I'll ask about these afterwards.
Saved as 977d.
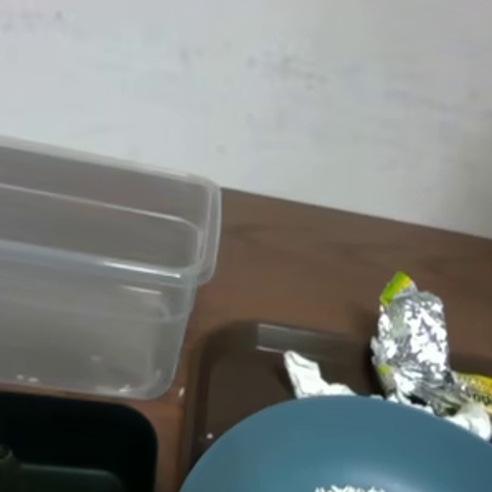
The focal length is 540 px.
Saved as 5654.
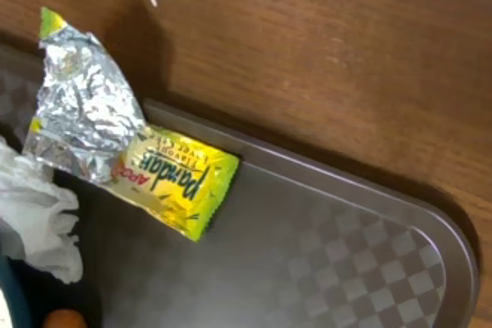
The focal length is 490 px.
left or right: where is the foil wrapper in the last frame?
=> left
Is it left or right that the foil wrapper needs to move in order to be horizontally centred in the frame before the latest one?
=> left
